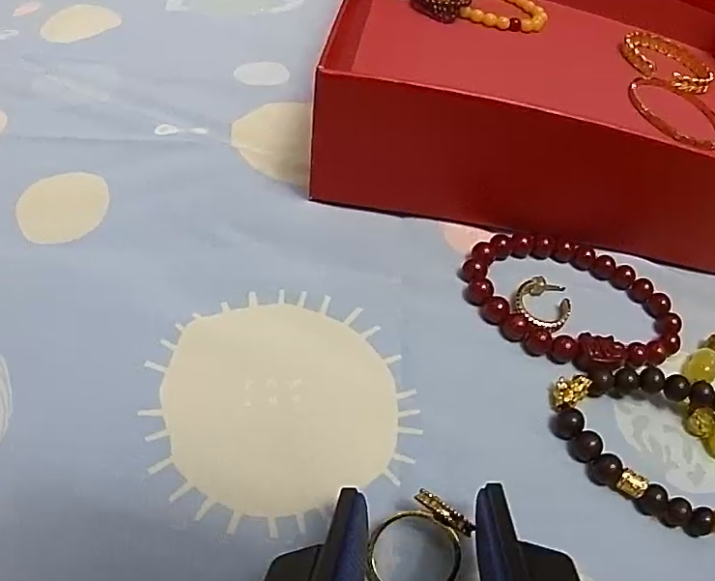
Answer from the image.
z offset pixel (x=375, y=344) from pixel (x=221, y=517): 3.5cm
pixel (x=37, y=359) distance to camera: 14.6cm
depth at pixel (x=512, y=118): 15.7cm
